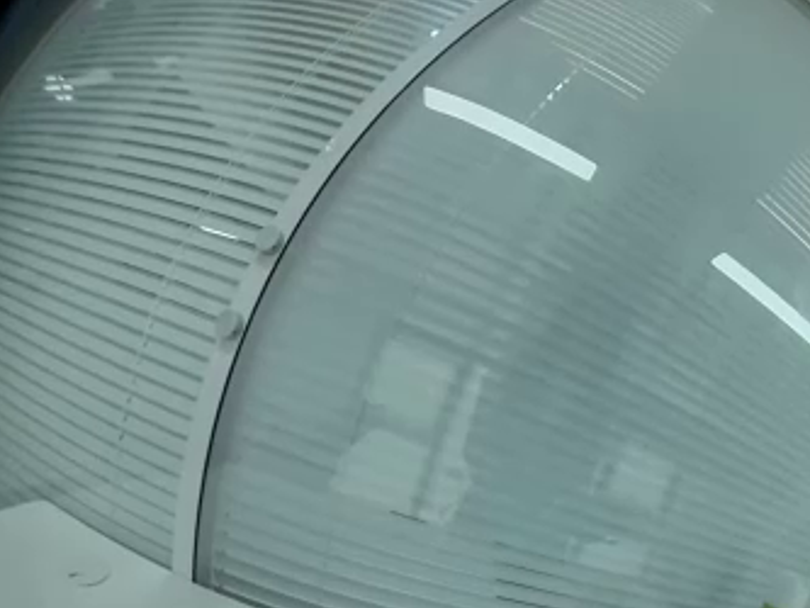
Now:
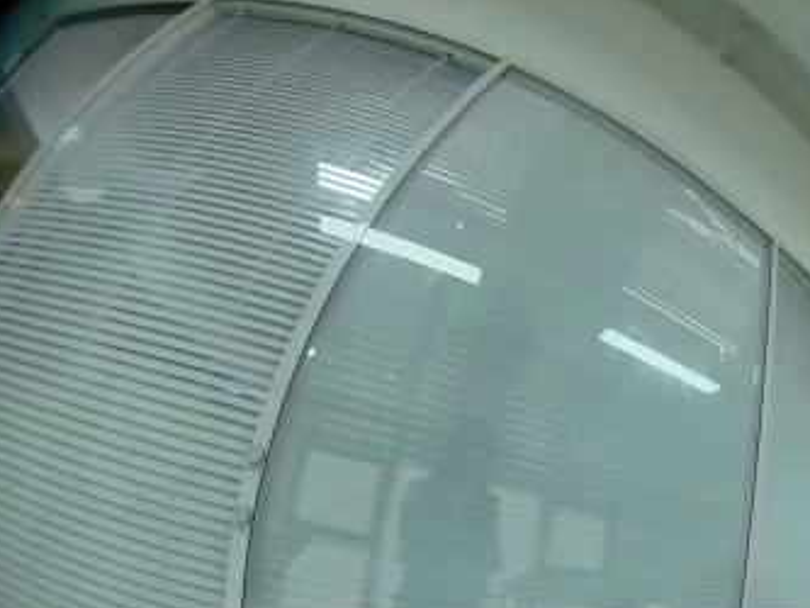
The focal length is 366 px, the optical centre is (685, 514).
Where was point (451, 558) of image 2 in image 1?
[518, 444]
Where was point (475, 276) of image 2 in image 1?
[627, 86]
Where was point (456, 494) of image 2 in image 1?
[545, 352]
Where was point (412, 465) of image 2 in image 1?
[488, 296]
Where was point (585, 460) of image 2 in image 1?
[730, 352]
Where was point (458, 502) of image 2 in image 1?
[546, 363]
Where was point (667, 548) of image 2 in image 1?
[802, 499]
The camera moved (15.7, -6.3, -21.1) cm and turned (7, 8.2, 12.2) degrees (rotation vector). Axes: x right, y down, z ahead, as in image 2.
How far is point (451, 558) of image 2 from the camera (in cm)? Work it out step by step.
In image 1: (518, 444)
Lens distortion: too large to triangulate
Depth ≈ 58.5 cm
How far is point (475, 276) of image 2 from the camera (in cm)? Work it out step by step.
In image 1: (627, 86)
Lens distortion: too large to triangulate
Depth ≈ 60.1 cm
